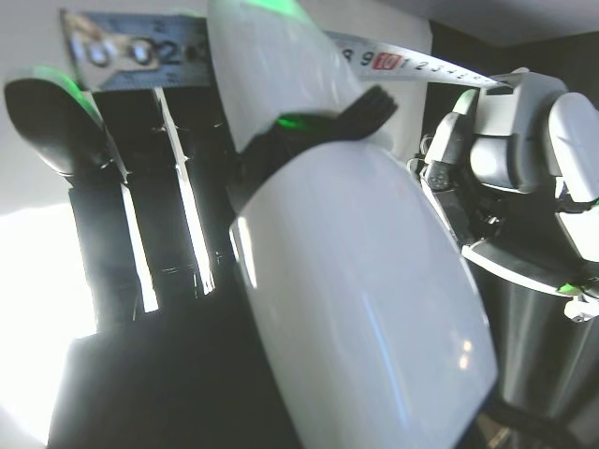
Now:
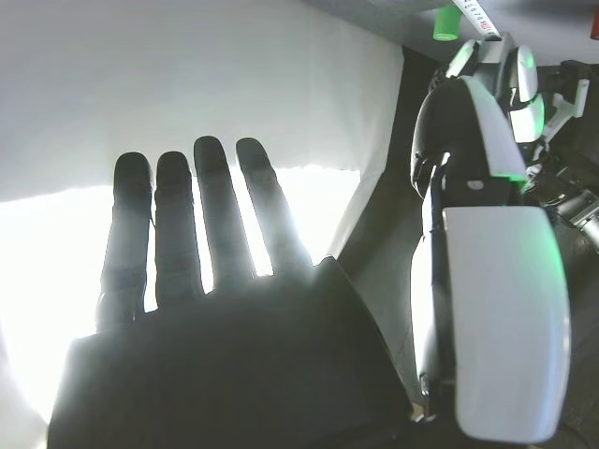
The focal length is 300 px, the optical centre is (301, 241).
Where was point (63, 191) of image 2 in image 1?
[29, 210]
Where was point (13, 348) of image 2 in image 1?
out of view
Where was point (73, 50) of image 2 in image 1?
[26, 46]
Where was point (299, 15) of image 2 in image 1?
out of view
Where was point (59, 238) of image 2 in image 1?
[30, 265]
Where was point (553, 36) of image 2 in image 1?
out of view
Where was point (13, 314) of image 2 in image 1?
out of view
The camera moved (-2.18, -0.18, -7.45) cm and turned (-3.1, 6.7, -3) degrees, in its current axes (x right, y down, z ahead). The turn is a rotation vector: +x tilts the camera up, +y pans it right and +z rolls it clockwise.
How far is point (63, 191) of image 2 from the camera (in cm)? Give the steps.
In image 1: (29, 210)
Lens distortion: too large to triangulate
Depth ≈ 29.0 cm
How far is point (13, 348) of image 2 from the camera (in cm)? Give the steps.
In image 1: out of view, so can't triangulate
Depth ≈ 32.5 cm
